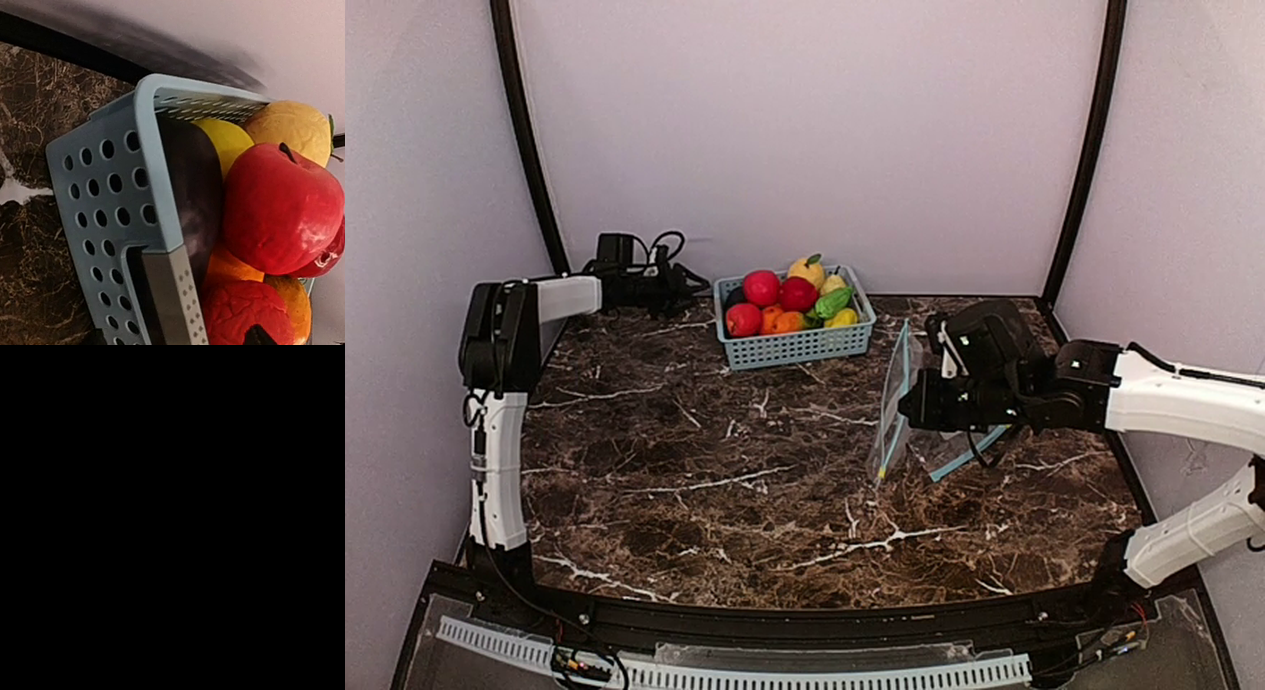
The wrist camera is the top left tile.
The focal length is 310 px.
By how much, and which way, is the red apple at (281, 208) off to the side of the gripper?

right 5.2 centimeters

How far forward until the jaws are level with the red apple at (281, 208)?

approx. 6.2 centimeters

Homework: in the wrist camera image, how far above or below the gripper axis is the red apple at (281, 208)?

up 1.7 centimeters

